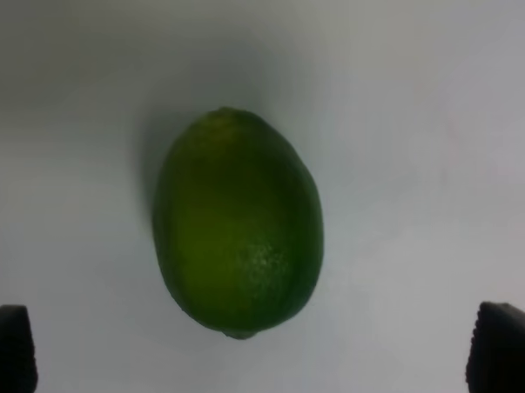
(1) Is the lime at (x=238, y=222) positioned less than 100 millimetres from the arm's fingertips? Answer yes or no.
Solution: Yes.
